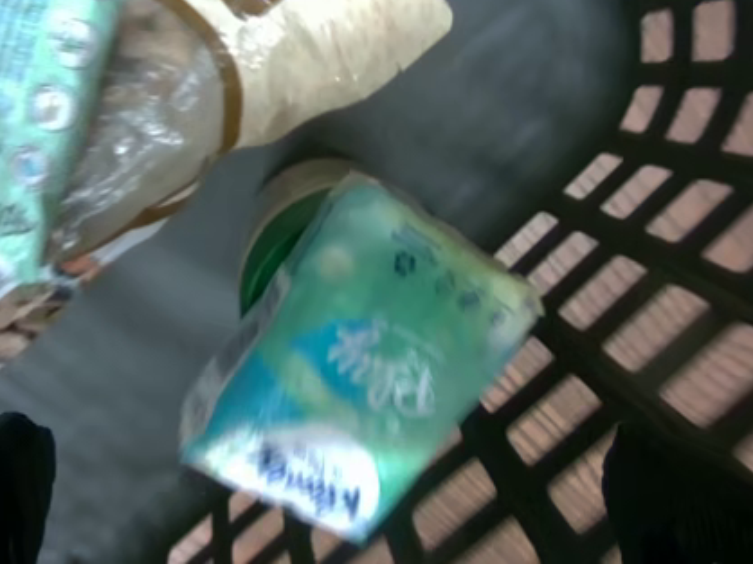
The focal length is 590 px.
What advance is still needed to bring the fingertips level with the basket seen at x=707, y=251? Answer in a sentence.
The along-axis distance from the fingertips to the basket seen at x=707, y=251 works out to 6.8 cm.
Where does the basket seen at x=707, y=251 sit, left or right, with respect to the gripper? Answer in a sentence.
Aligning the TCP with the basket seen at x=707, y=251 requires a shift to the right.
